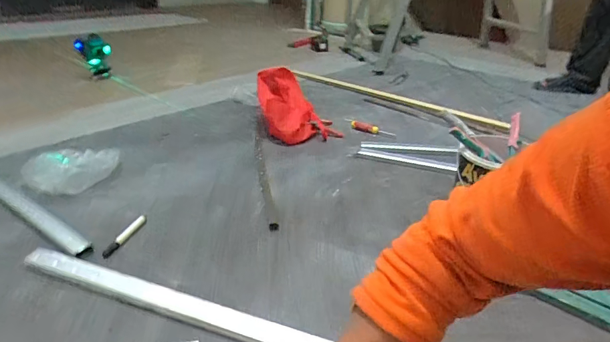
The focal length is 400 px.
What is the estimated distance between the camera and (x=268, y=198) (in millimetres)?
1088

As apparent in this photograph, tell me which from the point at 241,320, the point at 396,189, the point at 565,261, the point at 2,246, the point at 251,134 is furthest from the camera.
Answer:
the point at 251,134

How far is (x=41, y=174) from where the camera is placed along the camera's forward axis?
1136 mm

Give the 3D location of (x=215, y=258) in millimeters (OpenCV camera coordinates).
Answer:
(-194, 191, 860)

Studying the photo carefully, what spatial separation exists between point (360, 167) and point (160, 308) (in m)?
0.721

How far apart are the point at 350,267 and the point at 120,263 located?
49.5 cm

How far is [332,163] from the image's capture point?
1233 millimetres

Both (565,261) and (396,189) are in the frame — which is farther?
(396,189)

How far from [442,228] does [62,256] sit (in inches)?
30.95

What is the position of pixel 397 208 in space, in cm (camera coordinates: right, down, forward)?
(25.5, 10.2, 108.7)

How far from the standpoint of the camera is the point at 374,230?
91.6cm

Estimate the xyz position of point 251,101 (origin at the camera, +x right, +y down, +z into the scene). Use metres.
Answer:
(-0.250, -0.321, 1.834)

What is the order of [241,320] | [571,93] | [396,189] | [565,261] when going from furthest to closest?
[571,93] > [396,189] > [241,320] > [565,261]

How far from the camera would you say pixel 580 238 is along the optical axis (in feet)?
0.774

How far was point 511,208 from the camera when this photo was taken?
28.4 centimetres

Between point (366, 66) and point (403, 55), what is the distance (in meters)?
0.318

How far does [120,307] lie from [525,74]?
7.102 feet

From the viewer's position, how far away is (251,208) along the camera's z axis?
1000 mm

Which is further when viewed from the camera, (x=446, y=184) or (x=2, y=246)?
(x=446, y=184)

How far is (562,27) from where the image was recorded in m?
2.156

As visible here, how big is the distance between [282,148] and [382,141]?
1.197 ft

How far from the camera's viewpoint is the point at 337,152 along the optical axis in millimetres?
1333

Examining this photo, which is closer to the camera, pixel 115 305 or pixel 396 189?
pixel 115 305
